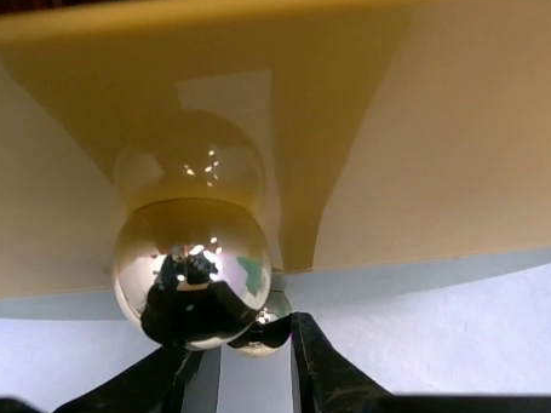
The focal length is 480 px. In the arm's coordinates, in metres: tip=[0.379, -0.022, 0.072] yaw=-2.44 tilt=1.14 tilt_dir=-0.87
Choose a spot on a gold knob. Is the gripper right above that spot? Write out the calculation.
Gold knob: at (190, 270)
Where the gripper would land: (258, 322)
Gap right in the image: about -0.009 m
Gap up in the image: about -0.001 m
Image right, in the arm's axes = (cos(yaw), sin(yaw)) = (cos(-2.44), sin(-2.44)) = (-0.764, -0.645)
Image up, in the arm's axes = (-sin(yaw), cos(yaw)) = (0.645, -0.764)
Move = gap right * image right + gap up * image up = -0.009 * (-0.764, -0.645) + (-0.001) * (0.645, -0.764) = (0.006, 0.007) m
New position = tip + move = (0.379, -0.022) + (0.006, 0.007) = (0.385, -0.015) m
Distance to move = sqrt(0.006^2 + 0.007^2) = 0.009 m
Lined up (within 0.02 m)? 0.009 < 0.02, so yes
